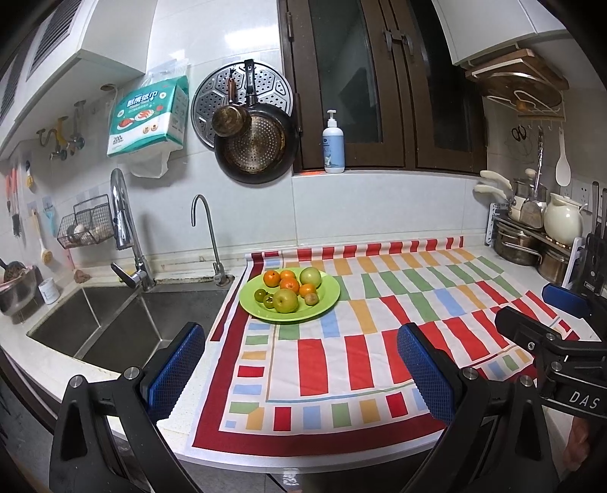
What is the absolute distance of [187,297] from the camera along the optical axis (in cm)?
58.4

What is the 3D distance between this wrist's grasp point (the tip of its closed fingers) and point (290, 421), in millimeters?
203

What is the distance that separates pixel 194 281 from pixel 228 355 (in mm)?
366

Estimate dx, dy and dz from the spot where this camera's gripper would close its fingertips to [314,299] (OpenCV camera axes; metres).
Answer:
(0.028, 0.048, 0.335)

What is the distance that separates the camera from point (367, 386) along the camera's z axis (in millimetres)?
281

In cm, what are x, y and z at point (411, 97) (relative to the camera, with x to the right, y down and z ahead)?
(36.6, -53.3, 57.5)

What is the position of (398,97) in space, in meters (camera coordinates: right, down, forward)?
(0.318, -0.521, 0.577)

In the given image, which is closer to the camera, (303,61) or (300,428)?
(300,428)

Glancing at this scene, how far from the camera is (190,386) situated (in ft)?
0.956

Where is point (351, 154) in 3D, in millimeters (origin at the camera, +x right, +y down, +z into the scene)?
(158, -321, 659)

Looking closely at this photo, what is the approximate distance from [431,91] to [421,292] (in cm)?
68.5

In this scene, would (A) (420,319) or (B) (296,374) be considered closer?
(B) (296,374)

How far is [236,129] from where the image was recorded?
491 millimetres

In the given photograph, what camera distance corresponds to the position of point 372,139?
0.648 metres

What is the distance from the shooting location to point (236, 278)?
24.70 inches

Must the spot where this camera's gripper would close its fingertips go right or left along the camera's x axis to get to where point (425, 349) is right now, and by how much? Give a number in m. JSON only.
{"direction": "right", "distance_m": 0.053}

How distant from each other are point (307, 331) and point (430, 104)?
80.4 centimetres

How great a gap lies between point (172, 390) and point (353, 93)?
799mm

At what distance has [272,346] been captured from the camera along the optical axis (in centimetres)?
37.3

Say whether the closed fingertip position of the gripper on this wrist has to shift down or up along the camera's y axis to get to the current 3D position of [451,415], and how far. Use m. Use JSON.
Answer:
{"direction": "down", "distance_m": 0.019}

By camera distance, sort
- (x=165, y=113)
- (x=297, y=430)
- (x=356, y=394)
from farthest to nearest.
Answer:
(x=165, y=113), (x=356, y=394), (x=297, y=430)

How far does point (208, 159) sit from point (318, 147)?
32.8 cm

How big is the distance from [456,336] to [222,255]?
65.1 centimetres

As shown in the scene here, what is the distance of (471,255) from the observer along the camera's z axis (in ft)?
1.973

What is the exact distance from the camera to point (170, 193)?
62.1cm

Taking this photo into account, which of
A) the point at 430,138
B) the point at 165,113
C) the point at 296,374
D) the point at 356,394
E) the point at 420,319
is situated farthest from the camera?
the point at 430,138

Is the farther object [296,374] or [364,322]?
[364,322]
